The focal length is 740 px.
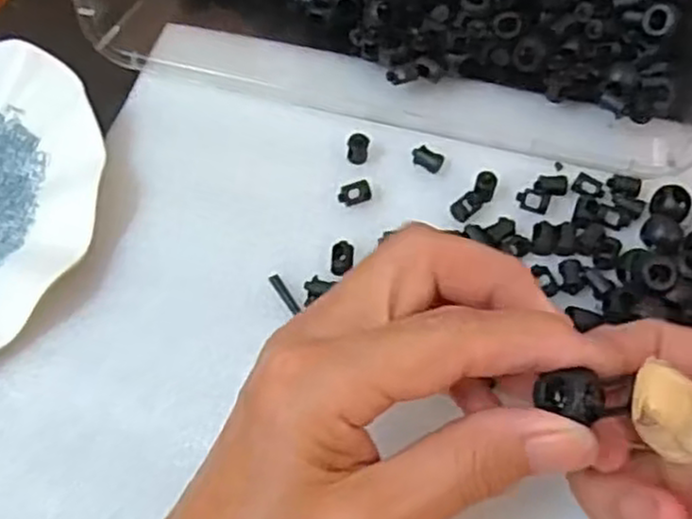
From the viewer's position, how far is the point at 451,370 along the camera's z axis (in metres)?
0.183

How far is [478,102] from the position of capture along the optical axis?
14.46 inches

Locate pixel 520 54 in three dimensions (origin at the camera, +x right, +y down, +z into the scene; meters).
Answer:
(0.085, -0.100, 0.359)

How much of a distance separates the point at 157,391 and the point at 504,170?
185mm

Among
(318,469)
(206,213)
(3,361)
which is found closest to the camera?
(318,469)

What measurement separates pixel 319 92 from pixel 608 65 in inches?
5.46

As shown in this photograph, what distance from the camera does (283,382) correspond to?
0.183 meters

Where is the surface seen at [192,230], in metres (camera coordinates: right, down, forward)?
(-0.069, -0.013, 0.329)

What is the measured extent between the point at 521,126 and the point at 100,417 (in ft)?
0.764

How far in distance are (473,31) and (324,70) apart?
76mm

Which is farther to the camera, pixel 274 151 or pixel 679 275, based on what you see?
pixel 274 151

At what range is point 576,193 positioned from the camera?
338 mm

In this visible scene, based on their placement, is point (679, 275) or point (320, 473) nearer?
point (320, 473)

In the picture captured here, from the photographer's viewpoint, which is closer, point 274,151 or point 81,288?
point 81,288

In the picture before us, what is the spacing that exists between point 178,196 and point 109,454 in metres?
0.118

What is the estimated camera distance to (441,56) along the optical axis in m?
0.355

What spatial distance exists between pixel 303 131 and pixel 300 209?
4.5 cm

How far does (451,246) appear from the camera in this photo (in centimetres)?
21.1

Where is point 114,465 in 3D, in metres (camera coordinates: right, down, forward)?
(-0.088, 0.078, 0.280)

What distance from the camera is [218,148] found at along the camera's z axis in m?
0.353

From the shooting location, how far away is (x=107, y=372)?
294 mm

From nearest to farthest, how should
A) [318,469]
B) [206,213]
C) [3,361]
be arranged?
[318,469], [3,361], [206,213]

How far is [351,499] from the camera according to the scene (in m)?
0.183
